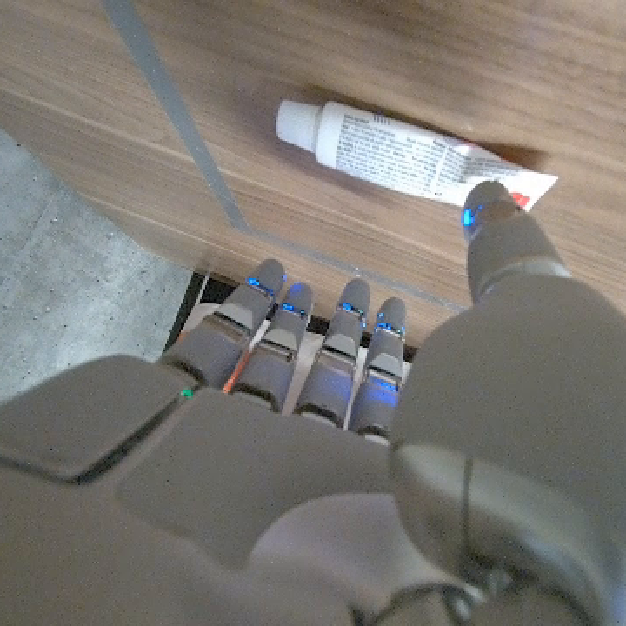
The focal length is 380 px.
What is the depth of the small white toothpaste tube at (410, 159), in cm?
16.4
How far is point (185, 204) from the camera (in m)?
0.355
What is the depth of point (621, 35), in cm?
11.0
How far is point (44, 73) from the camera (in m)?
0.239
